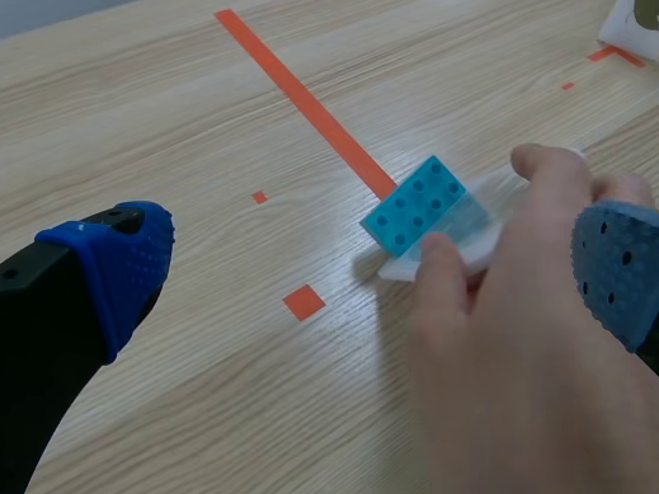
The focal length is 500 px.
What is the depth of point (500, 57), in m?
0.488
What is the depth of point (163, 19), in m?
0.499
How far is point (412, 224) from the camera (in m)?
0.315
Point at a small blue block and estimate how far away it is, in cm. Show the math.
Position in the image: (427, 193)
Edge pixels: (397, 189), (431, 225)
Size in the image = sqrt((431 - 397)**2 + (225 - 189)**2) = 50 px
True size ~ 3.1 cm
Depth = focal length * true size / size in the image = 500 * 3.1 / 50 = 31.0 cm
